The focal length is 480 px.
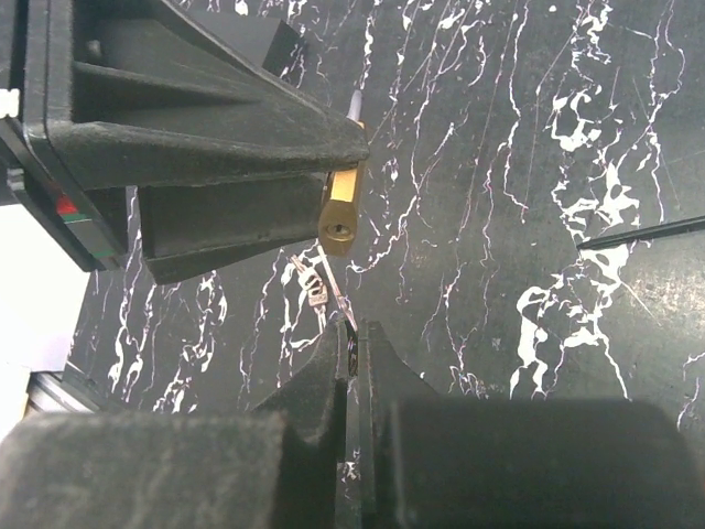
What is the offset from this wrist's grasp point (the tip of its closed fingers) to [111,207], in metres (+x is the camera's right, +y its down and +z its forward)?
(-0.071, -0.037, 0.001)

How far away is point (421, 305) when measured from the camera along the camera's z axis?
0.351m

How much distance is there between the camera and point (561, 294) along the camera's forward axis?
29.6 cm

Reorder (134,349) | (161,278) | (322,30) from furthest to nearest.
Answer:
(134,349) → (322,30) → (161,278)

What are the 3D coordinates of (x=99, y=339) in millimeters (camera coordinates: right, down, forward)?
(-315, 94, 598)

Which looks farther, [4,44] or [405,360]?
[405,360]

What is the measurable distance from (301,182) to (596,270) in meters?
0.202

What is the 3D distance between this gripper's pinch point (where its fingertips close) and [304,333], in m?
0.266

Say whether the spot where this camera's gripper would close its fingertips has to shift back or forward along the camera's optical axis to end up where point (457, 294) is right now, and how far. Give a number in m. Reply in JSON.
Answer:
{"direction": "forward", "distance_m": 0.187}

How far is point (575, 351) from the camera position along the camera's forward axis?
0.286 m

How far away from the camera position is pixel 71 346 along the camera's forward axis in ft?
2.090

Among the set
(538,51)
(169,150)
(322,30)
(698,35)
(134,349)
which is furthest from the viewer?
(134,349)

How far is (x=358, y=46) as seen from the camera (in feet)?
1.428

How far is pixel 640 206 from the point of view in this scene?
280 millimetres

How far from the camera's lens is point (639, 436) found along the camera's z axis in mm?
32

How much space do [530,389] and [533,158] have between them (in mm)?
154

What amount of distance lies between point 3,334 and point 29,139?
65.6cm

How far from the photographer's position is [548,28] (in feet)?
1.096

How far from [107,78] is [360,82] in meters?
0.330

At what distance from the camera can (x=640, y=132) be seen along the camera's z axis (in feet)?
0.942

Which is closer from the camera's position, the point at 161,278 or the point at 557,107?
the point at 161,278

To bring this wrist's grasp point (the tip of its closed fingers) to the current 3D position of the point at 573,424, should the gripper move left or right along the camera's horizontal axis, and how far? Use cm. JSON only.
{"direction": "right", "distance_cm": 2.0}

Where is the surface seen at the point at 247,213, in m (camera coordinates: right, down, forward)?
(-0.038, -0.019, 0.175)

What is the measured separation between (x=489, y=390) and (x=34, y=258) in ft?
2.021

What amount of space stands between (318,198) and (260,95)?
4.7cm

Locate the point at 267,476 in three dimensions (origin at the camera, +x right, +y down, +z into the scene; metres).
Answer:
(-0.006, 0.014, 0.032)

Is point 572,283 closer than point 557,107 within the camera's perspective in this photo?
Yes
